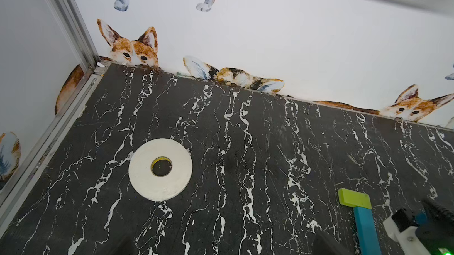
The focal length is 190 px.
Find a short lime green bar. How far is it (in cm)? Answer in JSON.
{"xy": [354, 197], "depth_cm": 39.0}
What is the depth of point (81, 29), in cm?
46.1
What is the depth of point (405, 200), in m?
0.42
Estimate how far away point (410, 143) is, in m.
0.51
